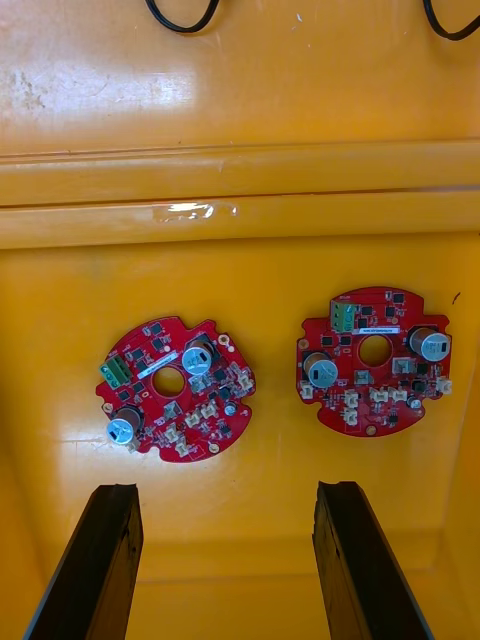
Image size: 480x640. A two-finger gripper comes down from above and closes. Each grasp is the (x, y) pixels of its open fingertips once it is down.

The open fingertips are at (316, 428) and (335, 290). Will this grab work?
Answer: Yes

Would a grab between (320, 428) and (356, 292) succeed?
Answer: Yes

